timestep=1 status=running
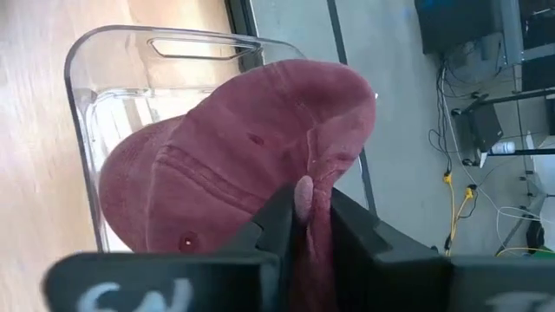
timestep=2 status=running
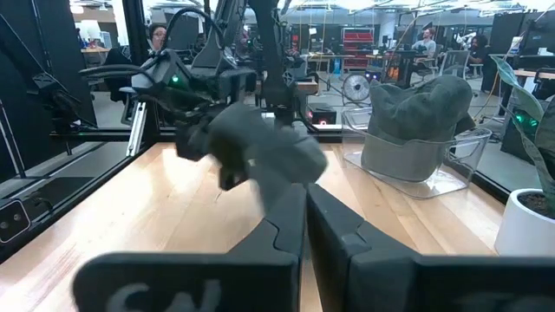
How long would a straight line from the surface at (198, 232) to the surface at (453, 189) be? 1.5 feet.
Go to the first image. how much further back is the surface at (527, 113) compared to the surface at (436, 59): 1.4 feet.
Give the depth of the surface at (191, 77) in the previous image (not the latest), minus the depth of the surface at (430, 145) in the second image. -0.7 feet.
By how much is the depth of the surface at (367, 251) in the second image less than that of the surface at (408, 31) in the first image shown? 7.3 feet.
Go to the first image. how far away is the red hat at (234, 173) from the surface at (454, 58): 9.8 feet.
